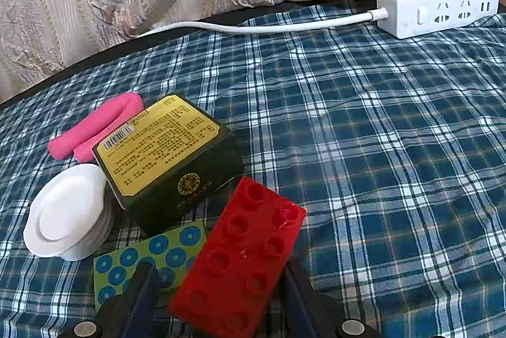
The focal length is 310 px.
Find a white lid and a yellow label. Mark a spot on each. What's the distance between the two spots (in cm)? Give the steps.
White lid: at (68, 206), depth ≈ 16.6 cm
Yellow label: at (168, 132), depth ≈ 16.1 cm
Offset across the image ≈ 7.4 cm
Depth offset = 16.6 - 16.1 = 0.5 cm
Distance = √(offset across the image² + depth offset²) = √(7.4² + 0.5²) = 7.4 cm
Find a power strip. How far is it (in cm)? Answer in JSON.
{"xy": [428, 8], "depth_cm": 19.7}
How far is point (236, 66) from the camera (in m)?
0.247
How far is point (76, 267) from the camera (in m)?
0.160
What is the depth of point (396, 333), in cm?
9.6
